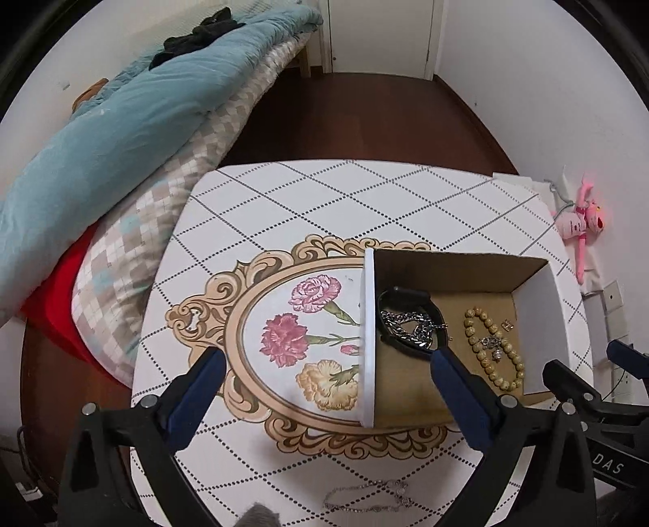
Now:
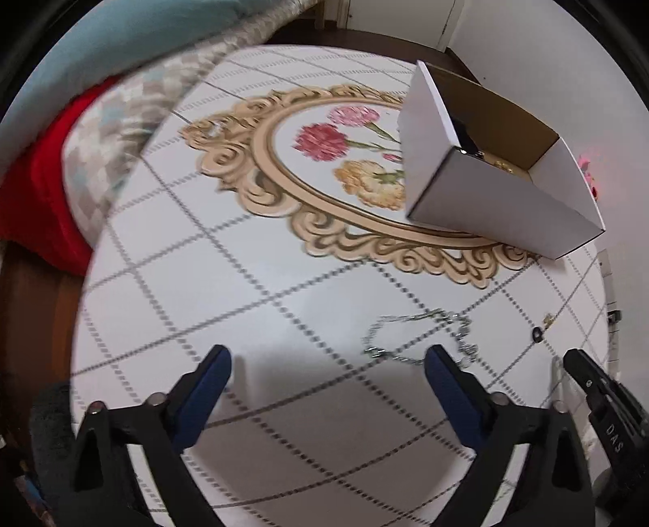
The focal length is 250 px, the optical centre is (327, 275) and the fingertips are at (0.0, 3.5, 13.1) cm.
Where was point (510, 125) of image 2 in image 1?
[483, 270]
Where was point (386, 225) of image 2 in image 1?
[339, 424]
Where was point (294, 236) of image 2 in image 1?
[269, 437]
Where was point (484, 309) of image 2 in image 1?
[425, 472]
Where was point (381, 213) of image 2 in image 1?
[335, 415]
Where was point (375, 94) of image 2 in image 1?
[339, 247]
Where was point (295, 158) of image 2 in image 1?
[262, 363]
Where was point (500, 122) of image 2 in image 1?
[468, 270]
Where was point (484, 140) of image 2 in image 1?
[454, 285]
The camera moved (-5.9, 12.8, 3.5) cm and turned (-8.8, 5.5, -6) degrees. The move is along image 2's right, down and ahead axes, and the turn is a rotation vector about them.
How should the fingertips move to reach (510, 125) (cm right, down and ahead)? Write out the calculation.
Same point in image 1: (483, 270)
Lens distortion: too large to triangulate
Estimated depth ≈ 16.2 cm
Right of the camera ≈ 18.1 cm
Down from the camera ≈ -14.8 cm
Offset = (right, down, depth) − fingertips = (18.1, -14.8, 16.2) − (0.0, 3.5, 13.1) = (18.1, -18.3, 3.1) cm
Between the fingers? no
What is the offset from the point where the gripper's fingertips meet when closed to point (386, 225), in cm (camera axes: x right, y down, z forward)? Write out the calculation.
Same point in image 1: (339, 424)
Lens distortion: too large to triangulate
Estimated depth ≈ 16.2 cm
Right of the camera ≈ 4.0 cm
Down from the camera ≈ -3.4 cm
Offset = (right, down, depth) − fingertips = (4.0, -3.4, 16.2) − (0.0, 3.5, 13.1) = (4.0, -6.9, 3.1) cm
Between the fingers? no
